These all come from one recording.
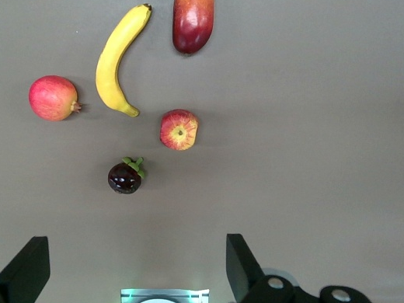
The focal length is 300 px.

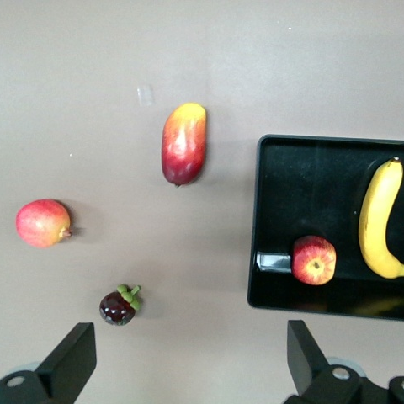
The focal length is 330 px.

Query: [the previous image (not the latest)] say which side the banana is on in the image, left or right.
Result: Left
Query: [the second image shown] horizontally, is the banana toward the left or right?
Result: Right
